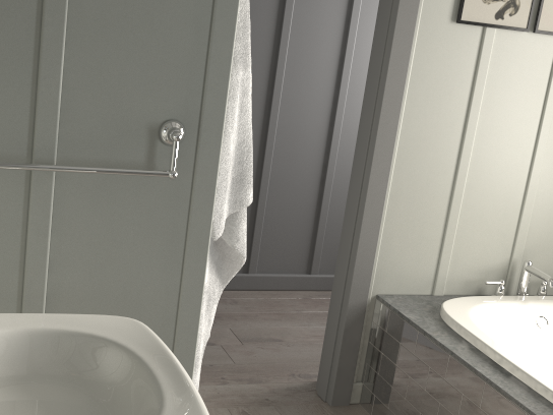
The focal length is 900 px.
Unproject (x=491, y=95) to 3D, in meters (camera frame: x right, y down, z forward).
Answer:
(0.81, -0.42, 3.46)

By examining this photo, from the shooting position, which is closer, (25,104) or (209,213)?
(25,104)

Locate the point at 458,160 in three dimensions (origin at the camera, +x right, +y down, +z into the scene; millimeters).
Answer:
(696, -180, 3482)

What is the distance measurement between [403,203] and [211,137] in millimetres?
1591

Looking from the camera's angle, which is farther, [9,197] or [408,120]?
[408,120]

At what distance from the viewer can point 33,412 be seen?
148cm

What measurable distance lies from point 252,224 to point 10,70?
9.68ft

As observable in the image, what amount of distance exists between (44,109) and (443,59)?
1.89m

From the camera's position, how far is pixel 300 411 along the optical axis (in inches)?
136

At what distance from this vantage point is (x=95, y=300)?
6.55 feet

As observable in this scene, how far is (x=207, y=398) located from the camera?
346cm

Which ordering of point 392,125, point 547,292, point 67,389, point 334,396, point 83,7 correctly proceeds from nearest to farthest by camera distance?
point 67,389, point 83,7, point 392,125, point 334,396, point 547,292

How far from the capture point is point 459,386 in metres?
2.99

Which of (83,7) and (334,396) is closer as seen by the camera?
(83,7)

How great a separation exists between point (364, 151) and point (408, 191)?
24 centimetres

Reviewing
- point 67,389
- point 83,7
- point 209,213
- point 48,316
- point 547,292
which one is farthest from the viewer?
point 547,292

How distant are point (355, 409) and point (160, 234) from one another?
1.80 m

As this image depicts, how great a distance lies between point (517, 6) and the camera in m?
3.38

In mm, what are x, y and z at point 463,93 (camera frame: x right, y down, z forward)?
(696, -427, 3412)

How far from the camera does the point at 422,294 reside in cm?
359

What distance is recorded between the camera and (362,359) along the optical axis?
11.7 ft

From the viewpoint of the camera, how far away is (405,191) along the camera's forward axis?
11.3 ft

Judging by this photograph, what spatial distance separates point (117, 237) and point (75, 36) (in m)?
0.45
